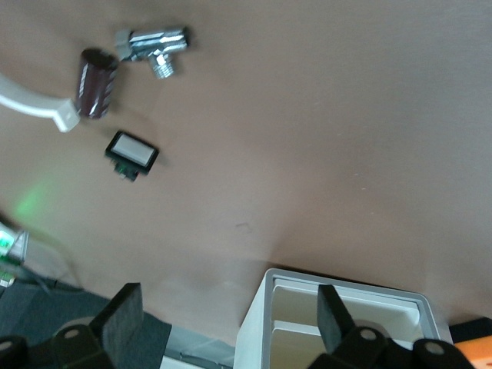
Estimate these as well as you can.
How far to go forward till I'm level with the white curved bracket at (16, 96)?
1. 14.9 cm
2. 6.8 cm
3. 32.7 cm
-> 1.
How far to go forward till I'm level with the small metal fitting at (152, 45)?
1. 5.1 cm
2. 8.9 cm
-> 2.
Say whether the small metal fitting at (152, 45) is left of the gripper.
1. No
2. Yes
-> 2.
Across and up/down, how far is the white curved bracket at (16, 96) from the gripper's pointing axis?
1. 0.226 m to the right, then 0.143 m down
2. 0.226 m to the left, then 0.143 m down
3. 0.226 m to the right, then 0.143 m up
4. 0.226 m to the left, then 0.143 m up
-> 4.
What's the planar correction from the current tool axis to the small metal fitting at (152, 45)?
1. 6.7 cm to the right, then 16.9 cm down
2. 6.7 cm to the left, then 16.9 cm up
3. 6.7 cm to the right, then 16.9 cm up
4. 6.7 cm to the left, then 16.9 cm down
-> 2.
